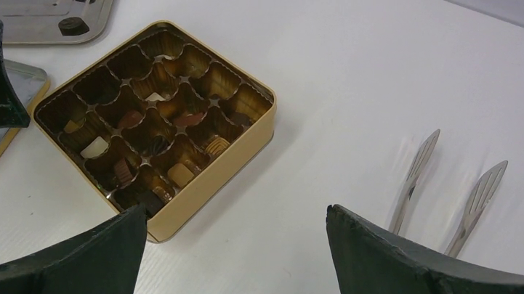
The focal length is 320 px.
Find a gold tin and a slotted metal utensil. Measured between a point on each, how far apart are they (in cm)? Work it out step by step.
Gold tin: pixel (162, 78), depth ≈ 34.0 cm
Slotted metal utensil: pixel (425, 150), depth ≈ 33.2 cm
Difference across the image ≈ 29.2 cm
Depth difference = 34.0 - 33.2 = 0.8 cm
Distance = sqrt(difference across the image^2 + depth difference^2) = sqrt(29.2^2 + 0.8^2) = 29.2 cm
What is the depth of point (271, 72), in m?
0.388
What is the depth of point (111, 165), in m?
0.299
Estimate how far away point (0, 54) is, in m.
0.276
